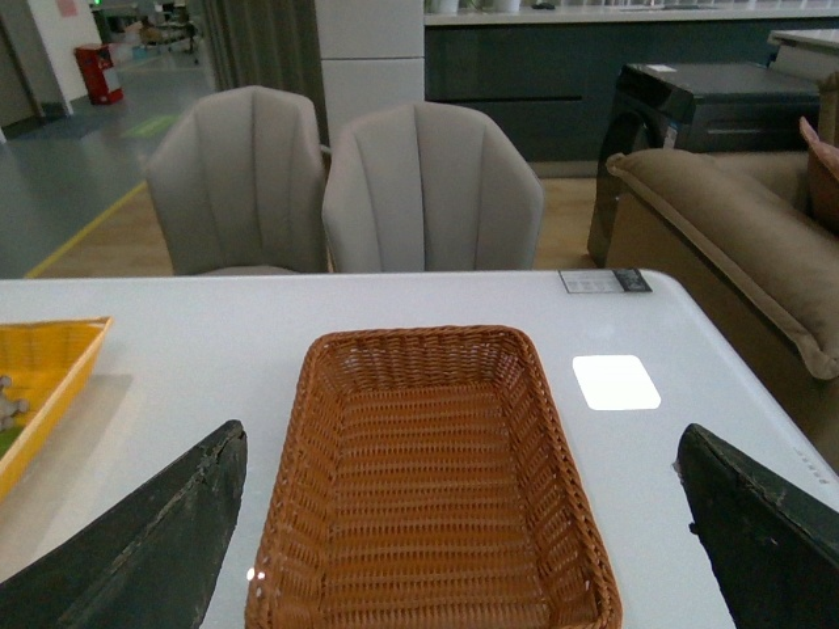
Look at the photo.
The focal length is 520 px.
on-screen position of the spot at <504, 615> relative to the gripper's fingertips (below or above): Below.
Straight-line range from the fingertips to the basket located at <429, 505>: 0.386m.
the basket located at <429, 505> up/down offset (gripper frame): Down 0.302m.
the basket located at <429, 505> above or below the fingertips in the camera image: Below.
